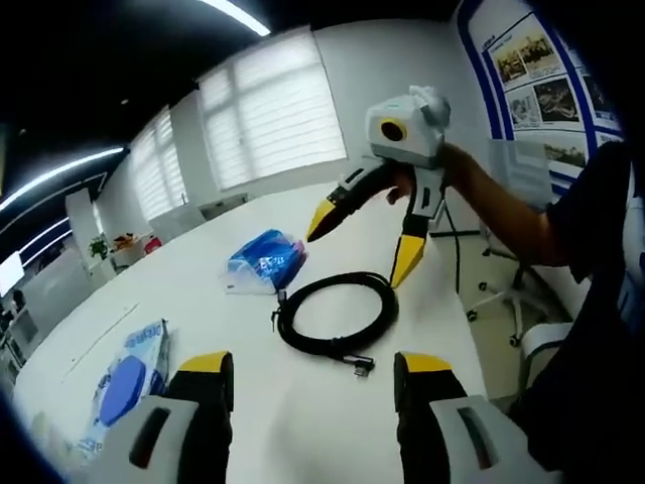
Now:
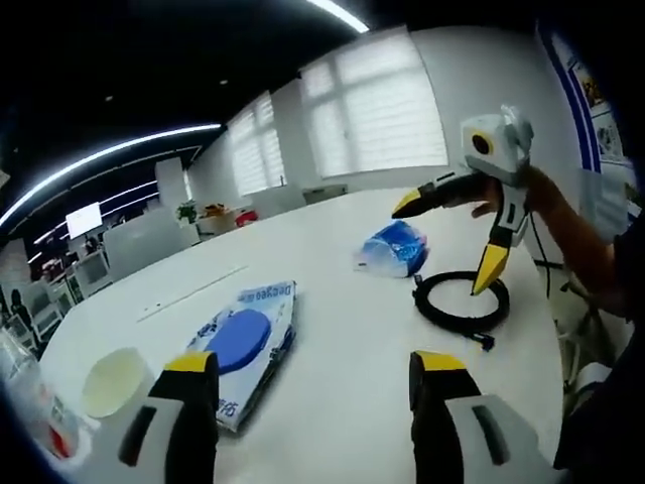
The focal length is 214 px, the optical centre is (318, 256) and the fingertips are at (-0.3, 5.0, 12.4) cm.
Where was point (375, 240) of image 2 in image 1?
[236, 260]
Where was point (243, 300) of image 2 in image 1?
[128, 346]
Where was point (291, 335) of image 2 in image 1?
[161, 379]
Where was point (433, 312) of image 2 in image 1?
[296, 337]
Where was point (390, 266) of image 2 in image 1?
[256, 284]
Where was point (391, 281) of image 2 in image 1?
[260, 301]
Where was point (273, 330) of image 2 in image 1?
[146, 375]
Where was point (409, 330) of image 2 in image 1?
[271, 359]
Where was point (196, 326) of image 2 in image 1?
[96, 378]
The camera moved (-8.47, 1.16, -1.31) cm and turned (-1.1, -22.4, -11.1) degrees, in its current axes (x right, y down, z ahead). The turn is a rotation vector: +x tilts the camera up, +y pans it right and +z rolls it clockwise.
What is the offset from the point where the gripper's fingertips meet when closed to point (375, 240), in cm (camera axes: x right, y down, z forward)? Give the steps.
Same point in image 1: (236, 260)
Lens distortion: too large to triangulate
Estimated depth ≈ 31.6 cm
Right of the camera ≈ 8.6 cm
Down from the camera ≈ -2.5 cm
Offset = (right, down, depth) − fingertips = (8.6, -2.5, 31.6) − (-0.3, 5.0, 12.4) = (8.9, -7.5, 19.2) cm
Would closing now pinch that exact spot? no
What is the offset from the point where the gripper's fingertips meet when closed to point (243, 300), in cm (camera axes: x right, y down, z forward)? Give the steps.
Same point in image 1: (128, 346)
Lens distortion: too large to triangulate
Estimated depth ≈ 29.7 cm
Right of the camera ≈ -11.1 cm
Down from the camera ≈ 6.5 cm
Offset = (right, down, depth) − fingertips = (-11.1, 6.5, 29.7) − (-0.3, 5.0, 12.4) = (-10.8, 1.5, 17.3) cm
Would closing now pinch that exact spot? no
